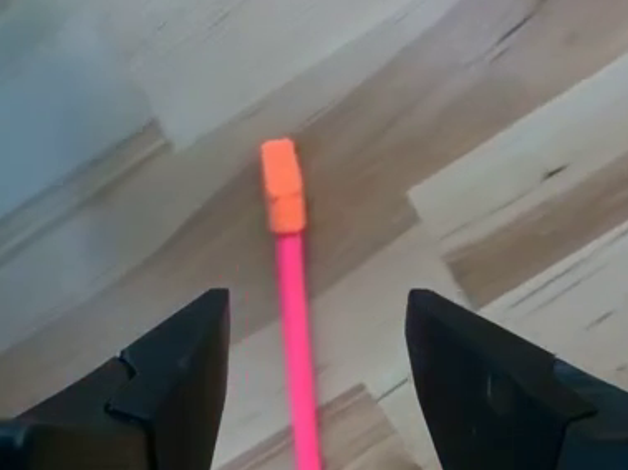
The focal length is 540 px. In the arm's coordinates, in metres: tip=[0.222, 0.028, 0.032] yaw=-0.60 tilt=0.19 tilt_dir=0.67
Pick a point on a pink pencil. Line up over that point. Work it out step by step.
Pink pencil: pixel (292, 335)
Where the gripper would land: (307, 267)
Error right in the image ≈ -0.004 m
Error up in the image ≈ -0.020 m
Image right, in the arm's axes = (cos(yaw), sin(yaw)) = (cos(-0.60), sin(-0.60)) = (0.825, -0.565)
Image up, in the arm's axes = (-sin(yaw), cos(yaw)) = (0.565, 0.825)
Move = error right × image right + error up × image up = -0.004 × (0.825, -0.565) + (-0.020) × (0.565, 0.825) = (-0.015, -0.014) m
Goal = tip + move = (0.222, 0.028) + (-0.015, -0.014) = (0.207, 0.014) m
Length of the move = √((-0.015)² + (-0.014)²) = 0.021 m
Lined up already (within 0.02 m)? 0.021 ≥ 0.02, so no
